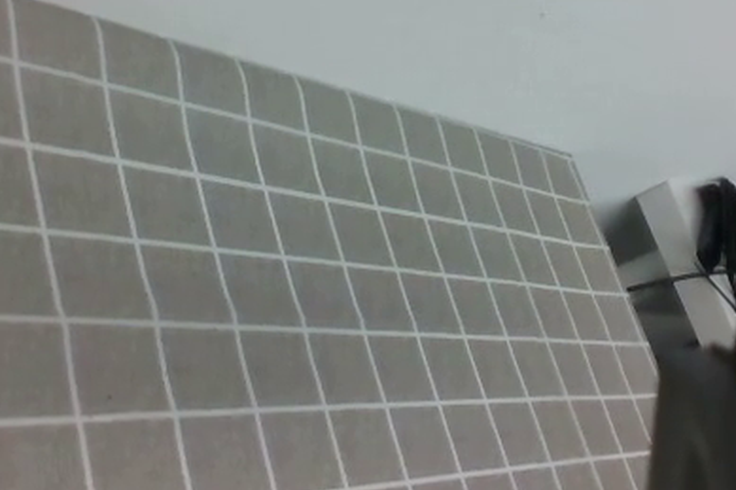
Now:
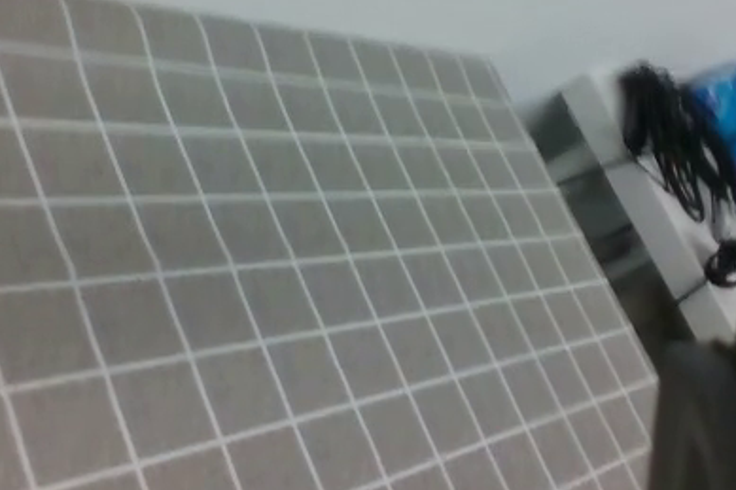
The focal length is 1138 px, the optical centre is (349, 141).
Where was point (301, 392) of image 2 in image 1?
[357, 464]
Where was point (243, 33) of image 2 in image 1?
[337, 98]
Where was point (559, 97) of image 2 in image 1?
[634, 202]
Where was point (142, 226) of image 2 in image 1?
[223, 277]
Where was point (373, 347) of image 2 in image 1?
[431, 428]
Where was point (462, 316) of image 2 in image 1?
[521, 410]
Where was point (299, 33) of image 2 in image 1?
[390, 108]
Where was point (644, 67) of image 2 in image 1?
[723, 183]
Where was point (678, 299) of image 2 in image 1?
out of view
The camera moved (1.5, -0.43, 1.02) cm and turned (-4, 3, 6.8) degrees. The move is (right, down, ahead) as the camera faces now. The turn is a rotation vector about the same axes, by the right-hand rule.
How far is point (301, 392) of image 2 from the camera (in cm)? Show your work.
Same point in image 1: (357, 464)
Lens distortion: small
Corrected for the turn = (357, 464) rotated by (4, -3, -6.8) degrees = (331, 380)
Disparity in x = 331 − 301 = 30 px
Pixels from centre = 331 − 349 = -18 px
Depth = (focal length × move right − pixels from centre × move ahead) ÷ disparity = (1138 × 1.5 − (-18) × 1.02) ÷ 30 = (1707 − (-18.36)) ÷ 30 = 1725.36 ÷ 30 = 57.5 cm
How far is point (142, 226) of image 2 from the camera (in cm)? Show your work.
Same point in image 1: (223, 277)
Lens distortion: small
Corrected for the turn = (223, 277) rotated by (4, -3, -6.8) degrees = (176, 215)
Disparity in x = 176 − 142 = 34 px
Pixels from centre = 176 − 349 = -173 px
Depth = (focal length × move right − pixels from centre × move ahead) ÷ disparity = (1138 × 1.5 − (-173) × 1.02) ÷ 34 = (1707 − (-176.46)) ÷ 34 = 1883.46 ÷ 34 = 55.4 cm
